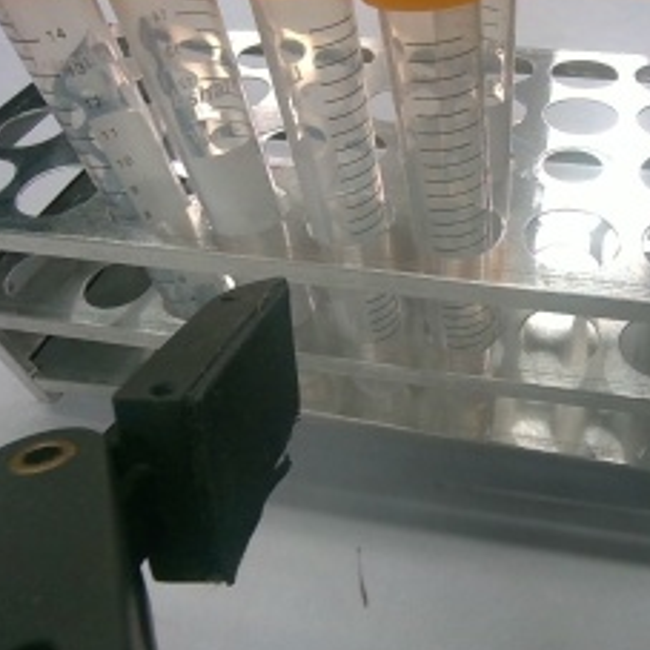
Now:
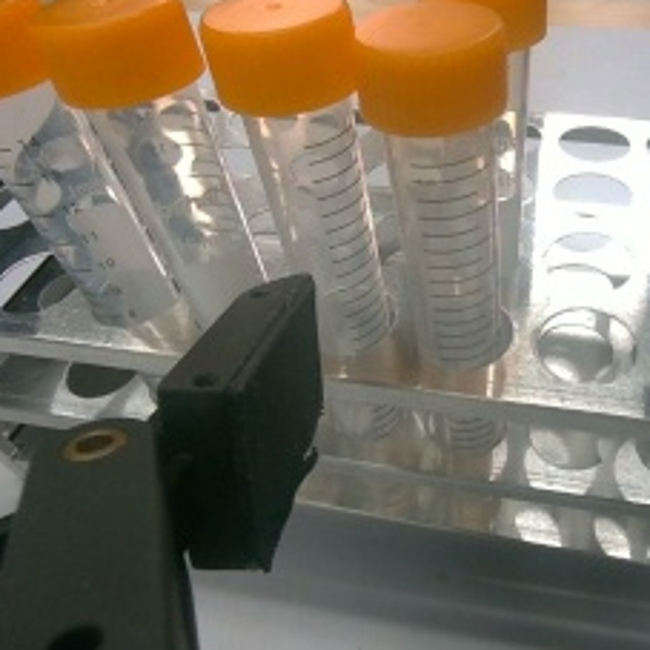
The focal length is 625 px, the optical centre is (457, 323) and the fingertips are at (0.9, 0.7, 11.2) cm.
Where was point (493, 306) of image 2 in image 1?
[484, 198]
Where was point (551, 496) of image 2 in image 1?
[543, 392]
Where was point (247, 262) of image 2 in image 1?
[254, 156]
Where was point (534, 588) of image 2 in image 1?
[527, 494]
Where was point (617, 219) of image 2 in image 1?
[604, 135]
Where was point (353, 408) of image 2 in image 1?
[353, 300]
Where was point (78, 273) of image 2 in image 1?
[97, 170]
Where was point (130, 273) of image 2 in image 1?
[145, 175]
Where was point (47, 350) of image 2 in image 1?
[68, 249]
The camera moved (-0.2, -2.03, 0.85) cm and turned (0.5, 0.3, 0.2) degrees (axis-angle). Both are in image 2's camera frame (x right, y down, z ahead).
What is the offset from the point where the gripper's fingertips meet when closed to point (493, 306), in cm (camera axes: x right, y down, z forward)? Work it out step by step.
Same point in image 1: (484, 198)
Lens distortion: small
With the camera's turn undone = (484, 198) rotated by (-0.5, -0.3, -0.2) degrees = (480, 204)
Disparity in y = 204 - 306 = -102 px
Pixels from centre = 204 - 323 = -119 px
Depth = (focal length × move down - pixels from centre × move ahead) / disparity = (625 × (-2.03) - (-119) × 0.85) / (-102) = (-1268.75 - (-101.15)) / (-102) = -1167.6 / (-102) = 11.4 cm
Right of the camera = (x - centre x) × depth / focal length = (493 - 457) × 11.4 / 625 = 0.7 cm
Down from the camera = (y - centre y) × depth / focal length = (306 - 323) × 11.4 / 625 = -0.3 cm
Offset = (right, down, depth) - fingertips = (0.7, -0.3, 11.4) - (0.9, 0.7, 11.2) = (-0.2, -1.0, 0.2) cm
Between the fingers? maybe
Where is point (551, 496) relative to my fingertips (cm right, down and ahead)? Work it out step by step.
Same point in image 1: (543, 392)
Lens distortion: small
With the camera's turn undone = (543, 392) rotated by (-0.5, -0.3, -0.2) degrees = (540, 397)
Disparity in y = 397 - 496 = -99 px
Pixels from centre = 397 - 323 = 74 px
Depth = (focal length × move down - pixels from centre × move ahead) / disparity = (625 × (-2.03) - 74 × 0.85) / (-99) = (-1268.75 - 62.9) / (-99) = -1331.65 / (-99) = 13.5 cm
Right of the camera = (x - centre x) × depth / focal length = (551 - 457) × 13.5 / 625 = 2.0 cm
Down from the camera = (y - centre y) × depth / focal length = (496 - 323) × 13.5 / 625 = 3.7 cm
Offset = (right, down, depth) - fingertips = (2.0, 3.7, 13.5) - (0.9, 0.7, 11.2) = (1.1, 3.0, 2.3) cm
Between the fingers? no
